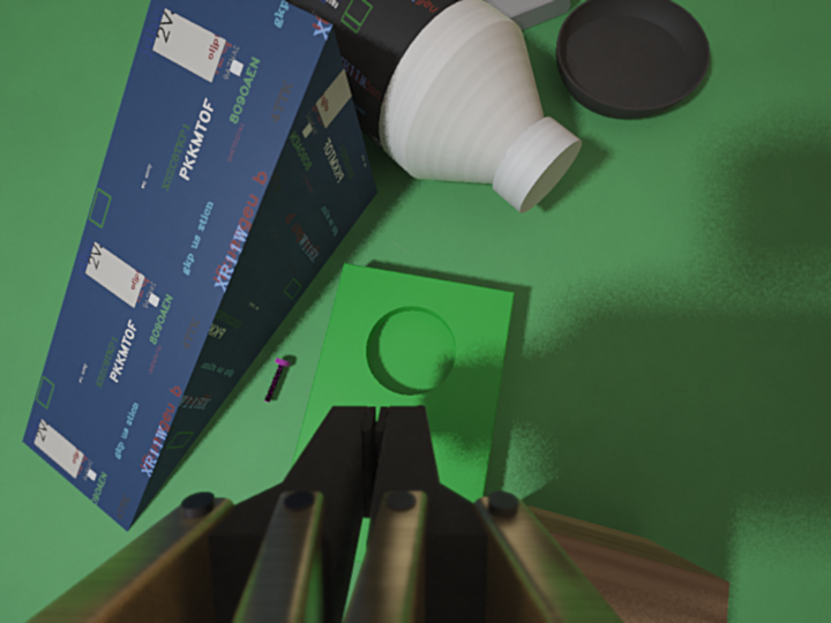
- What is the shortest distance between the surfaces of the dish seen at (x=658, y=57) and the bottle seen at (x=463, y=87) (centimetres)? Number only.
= 2.8
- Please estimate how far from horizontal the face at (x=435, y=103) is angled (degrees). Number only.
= 50
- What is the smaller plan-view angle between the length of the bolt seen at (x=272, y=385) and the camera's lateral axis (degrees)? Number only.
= 72
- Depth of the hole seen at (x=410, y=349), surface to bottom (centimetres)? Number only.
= 0.7
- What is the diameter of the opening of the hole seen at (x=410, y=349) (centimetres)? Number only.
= 3.2
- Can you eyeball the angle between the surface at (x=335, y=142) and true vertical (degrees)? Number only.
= 0
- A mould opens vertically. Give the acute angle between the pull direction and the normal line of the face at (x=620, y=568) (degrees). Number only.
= 0
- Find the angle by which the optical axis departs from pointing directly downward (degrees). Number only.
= 16
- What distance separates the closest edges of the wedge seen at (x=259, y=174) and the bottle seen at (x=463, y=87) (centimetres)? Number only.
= 0.6
